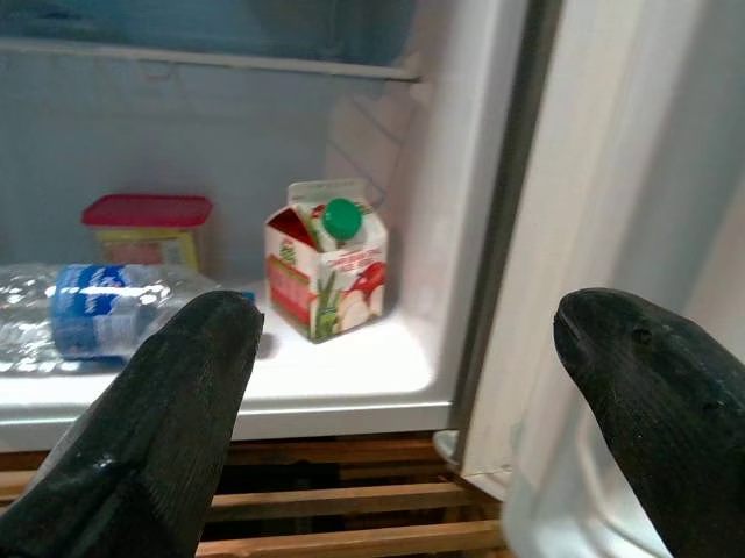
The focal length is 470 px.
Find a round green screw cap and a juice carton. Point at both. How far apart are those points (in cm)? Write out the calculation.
Round green screw cap: pixel (342, 217), depth: about 32.4 cm
Juice carton: pixel (327, 241), depth: about 31.8 cm
Difference in the image plane: about 1.9 cm
Depth difference = 32.4 - 31.8 = 0.6 cm
Distance = sqrt(difference in the image plane^2 + depth difference^2) = sqrt(1.9^2 + 0.6^2) = 2.0 cm
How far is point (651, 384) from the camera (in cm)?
7.1
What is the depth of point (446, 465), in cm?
30.6
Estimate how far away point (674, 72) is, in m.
0.13
